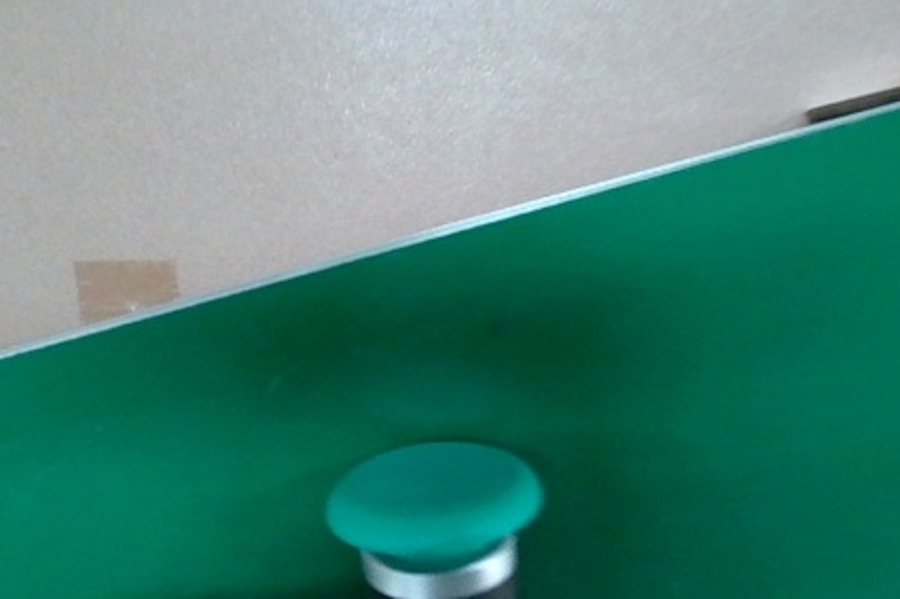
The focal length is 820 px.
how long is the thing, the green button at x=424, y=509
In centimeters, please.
about 4.2cm
